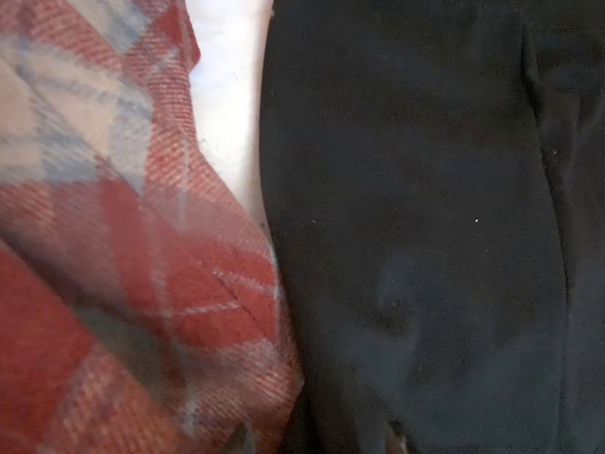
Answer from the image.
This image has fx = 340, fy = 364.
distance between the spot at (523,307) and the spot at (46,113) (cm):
21
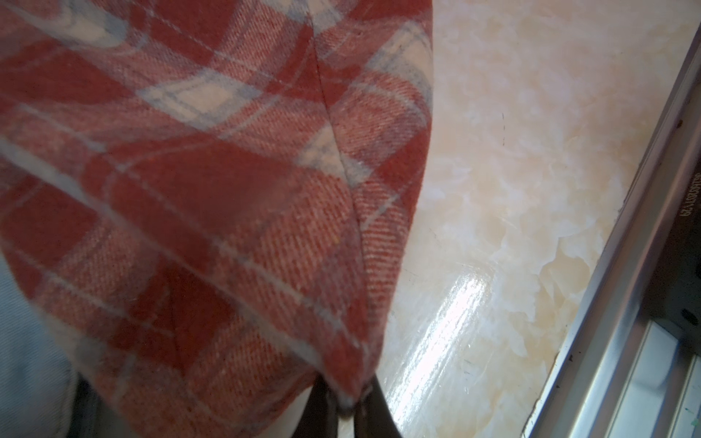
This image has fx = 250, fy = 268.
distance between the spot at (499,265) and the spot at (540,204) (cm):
6
